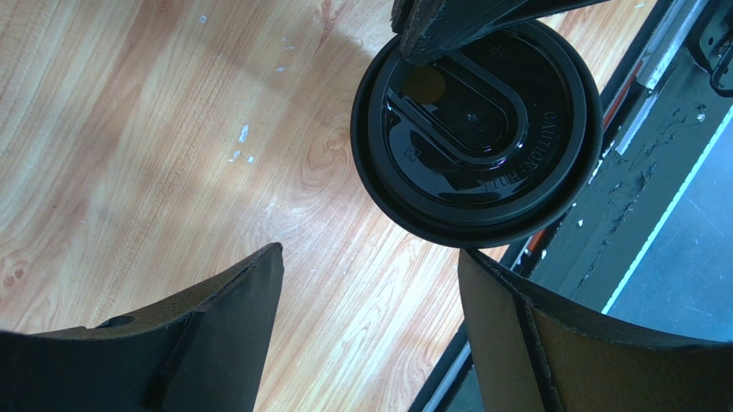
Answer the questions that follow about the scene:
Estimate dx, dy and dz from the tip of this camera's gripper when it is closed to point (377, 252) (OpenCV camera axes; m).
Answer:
(0.004, 0.009, 0.096)

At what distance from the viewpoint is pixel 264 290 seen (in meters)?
0.12

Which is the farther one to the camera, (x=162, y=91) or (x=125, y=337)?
(x=162, y=91)

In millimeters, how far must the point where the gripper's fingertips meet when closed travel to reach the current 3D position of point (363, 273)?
100

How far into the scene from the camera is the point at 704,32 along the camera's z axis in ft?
0.98

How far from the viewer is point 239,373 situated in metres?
0.10

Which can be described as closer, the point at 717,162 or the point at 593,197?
the point at 593,197

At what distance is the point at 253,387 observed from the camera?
0.11m

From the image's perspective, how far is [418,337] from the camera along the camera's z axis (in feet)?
0.93

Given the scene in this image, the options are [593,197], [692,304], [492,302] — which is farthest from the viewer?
[692,304]

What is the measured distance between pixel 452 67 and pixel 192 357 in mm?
112

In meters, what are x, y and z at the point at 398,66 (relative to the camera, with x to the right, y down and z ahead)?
(0.009, -0.049, 0.126)

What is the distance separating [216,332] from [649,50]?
0.37 meters

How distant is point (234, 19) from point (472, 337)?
0.568 ft

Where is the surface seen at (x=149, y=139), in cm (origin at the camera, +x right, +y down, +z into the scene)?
(-10.6, -3.3, 17.5)

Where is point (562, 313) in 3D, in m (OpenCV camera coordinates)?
(0.042, 0.023, 0.081)

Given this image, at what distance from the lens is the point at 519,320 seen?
87mm

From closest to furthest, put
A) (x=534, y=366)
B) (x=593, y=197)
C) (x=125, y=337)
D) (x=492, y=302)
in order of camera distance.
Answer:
(x=125, y=337)
(x=534, y=366)
(x=492, y=302)
(x=593, y=197)

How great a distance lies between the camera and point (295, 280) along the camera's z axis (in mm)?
227

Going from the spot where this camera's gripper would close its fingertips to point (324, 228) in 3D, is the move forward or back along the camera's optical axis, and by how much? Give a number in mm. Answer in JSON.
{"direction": "forward", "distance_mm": 76}

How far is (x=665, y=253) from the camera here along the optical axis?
15.05 inches

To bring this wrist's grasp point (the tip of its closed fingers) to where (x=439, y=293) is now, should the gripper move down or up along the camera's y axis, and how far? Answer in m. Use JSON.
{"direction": "down", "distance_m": 0.044}

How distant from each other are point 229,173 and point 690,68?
0.38 meters

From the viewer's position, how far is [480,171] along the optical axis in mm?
124

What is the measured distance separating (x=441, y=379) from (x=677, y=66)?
33.0 centimetres

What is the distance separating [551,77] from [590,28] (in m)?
0.19
